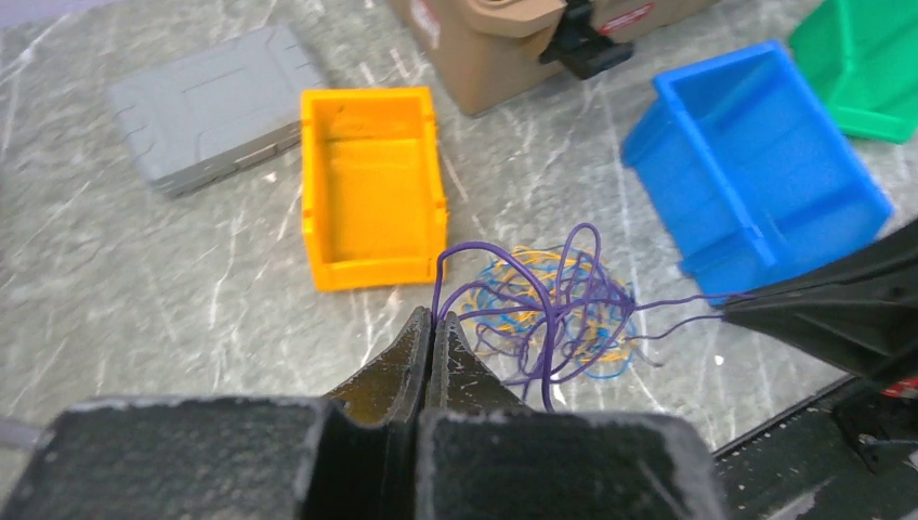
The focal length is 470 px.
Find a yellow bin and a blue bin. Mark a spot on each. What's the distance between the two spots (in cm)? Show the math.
Yellow bin: pixel (374, 199), depth ≈ 48.7 cm
Blue bin: pixel (773, 205), depth ≈ 52.9 cm
Gap in the image plane ≈ 44.8 cm
Depth gap = 52.9 - 48.7 = 4.2 cm
Straight-line distance = √(gap in the image plane² + depth gap²) = √(44.8² + 4.2²) = 45.0 cm
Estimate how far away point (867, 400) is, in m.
0.477
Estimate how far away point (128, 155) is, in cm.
47.4
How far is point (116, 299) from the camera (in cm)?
43.2
